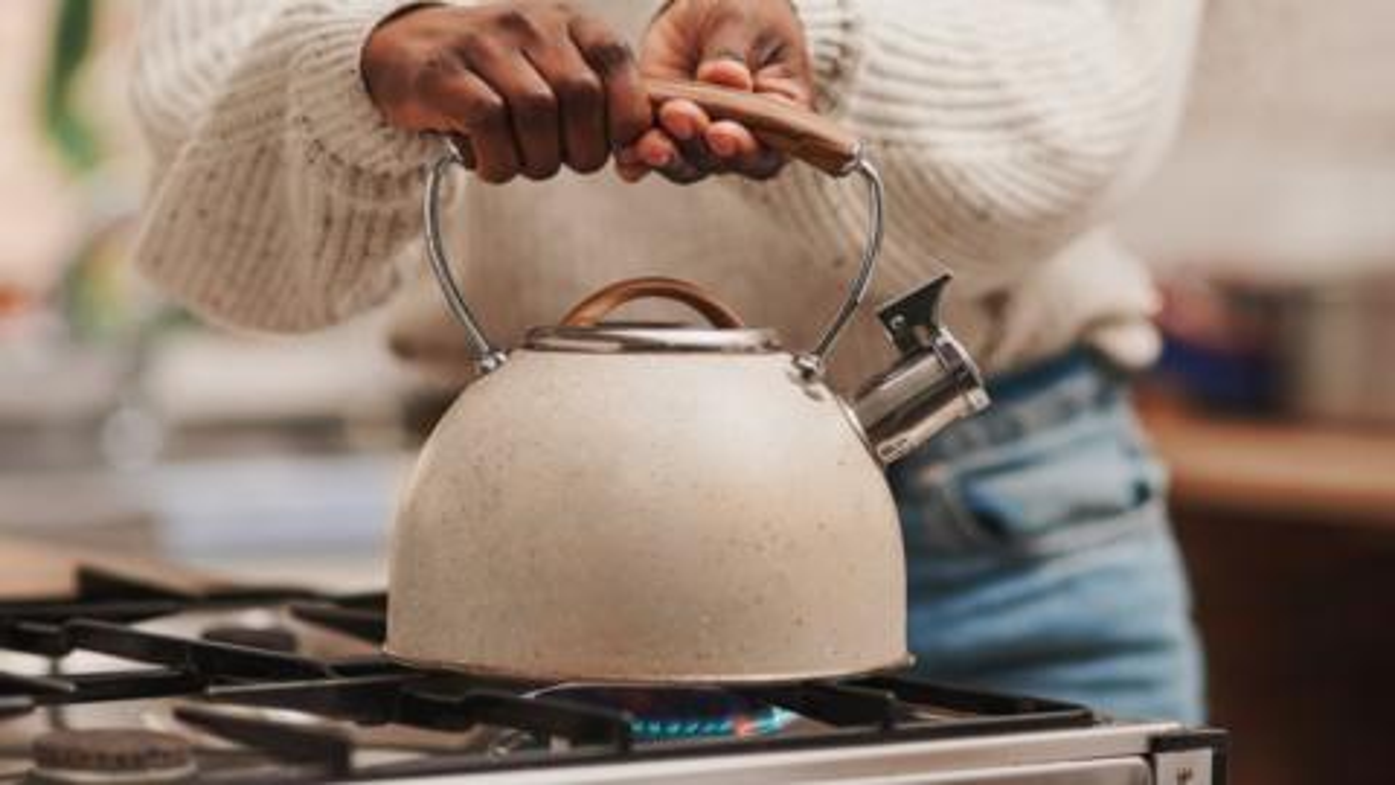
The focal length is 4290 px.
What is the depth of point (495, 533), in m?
1.599
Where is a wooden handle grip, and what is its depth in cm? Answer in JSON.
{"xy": [768, 123], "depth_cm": 163.0}
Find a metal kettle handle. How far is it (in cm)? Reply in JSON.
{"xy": [736, 109], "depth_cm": 162.9}
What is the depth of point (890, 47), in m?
1.908
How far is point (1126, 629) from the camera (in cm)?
221.4
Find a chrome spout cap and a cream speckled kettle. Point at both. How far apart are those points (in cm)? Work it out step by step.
Chrome spout cap: pixel (919, 379), depth ~ 169.8 cm
Cream speckled kettle: pixel (672, 484), depth ~ 158.9 cm
Difference in the image plane ~ 10.5 cm
Depth difference = 169.8 - 158.9 = 10.9 cm
Distance = sqrt(difference in the image plane**2 + depth difference**2) = sqrt(10.5**2 + 10.9**2) = 15.1 cm
